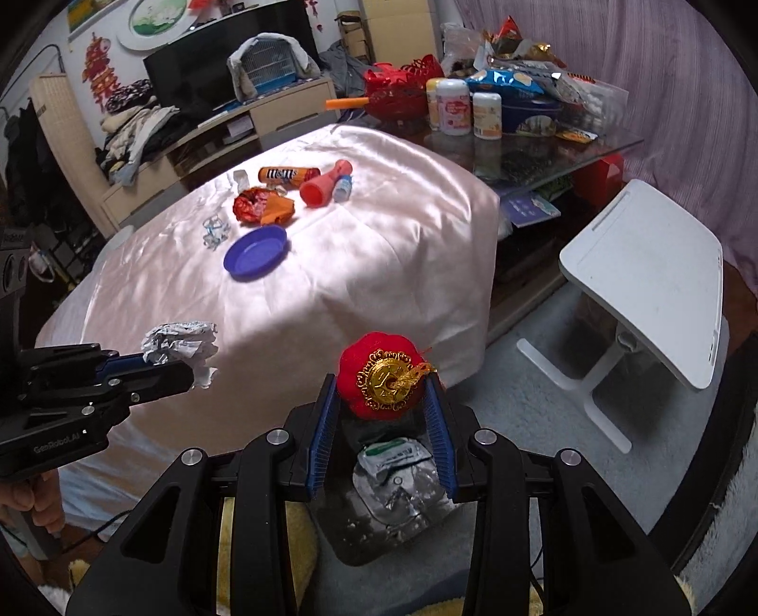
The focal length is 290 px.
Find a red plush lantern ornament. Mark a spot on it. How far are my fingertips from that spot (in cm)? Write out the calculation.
Where the fingertips would meet: pixel (380, 392), depth ≈ 12.9 cm
Red plush lantern ornament: pixel (383, 368), depth ≈ 10.6 cm
Ahead = object depth - fingertip depth = 10.6 - 12.9 = -2.3 cm
Right of the fingertips ≈ 0.1 cm
Down from the fingertips ≈ -1.6 cm
Distance = √(ahead² + right² + down²) = √((-2.3)² + 0.1² + (-1.6)²) = 2.8 cm
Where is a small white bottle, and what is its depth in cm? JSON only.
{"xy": [454, 101], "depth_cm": 39.3}
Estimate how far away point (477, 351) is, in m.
0.417
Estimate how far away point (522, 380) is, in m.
0.541
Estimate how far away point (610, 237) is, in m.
0.396
